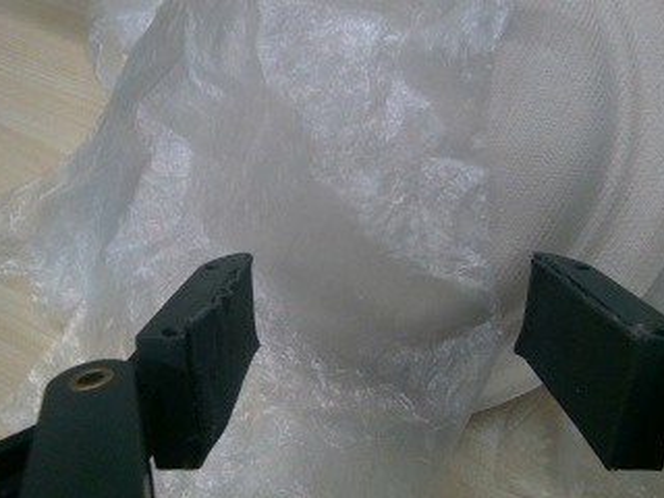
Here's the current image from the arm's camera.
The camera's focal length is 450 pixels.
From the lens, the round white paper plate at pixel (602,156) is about 13 cm away.
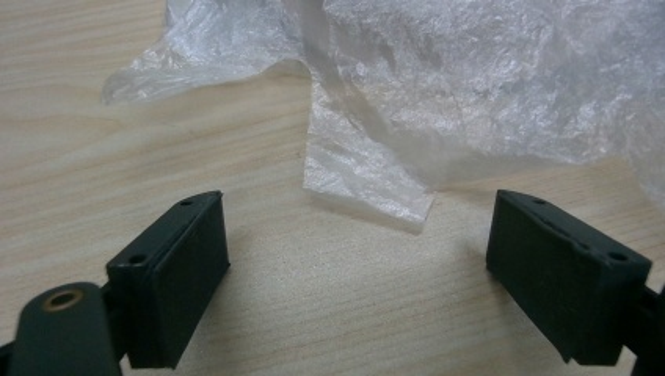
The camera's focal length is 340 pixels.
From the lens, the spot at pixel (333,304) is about 11 cm away.
